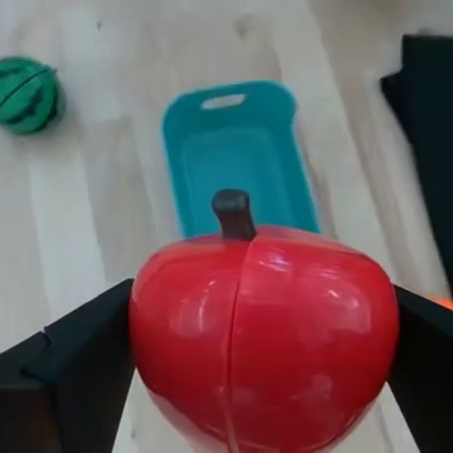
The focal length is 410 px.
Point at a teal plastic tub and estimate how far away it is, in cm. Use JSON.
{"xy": [228, 134], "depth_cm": 35.0}
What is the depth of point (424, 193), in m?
0.348
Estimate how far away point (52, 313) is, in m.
0.318
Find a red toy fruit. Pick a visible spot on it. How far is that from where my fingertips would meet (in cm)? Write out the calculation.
Where the fingertips would meet: at (260, 301), depth ≈ 11.0 cm
Red toy fruit: at (264, 306), depth ≈ 7.0 cm
Forward = object depth − fingertip depth = 7.0 − 11.0 = -4.0 cm
Right of the fingertips ≈ -0.3 cm
Down from the fingertips ≈ -0.6 cm
Total distance = √(forward² + right² + down²) = √((-4.0)² + (-0.3)² + (-0.6)²) = 4.1 cm
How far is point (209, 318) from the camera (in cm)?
7.0
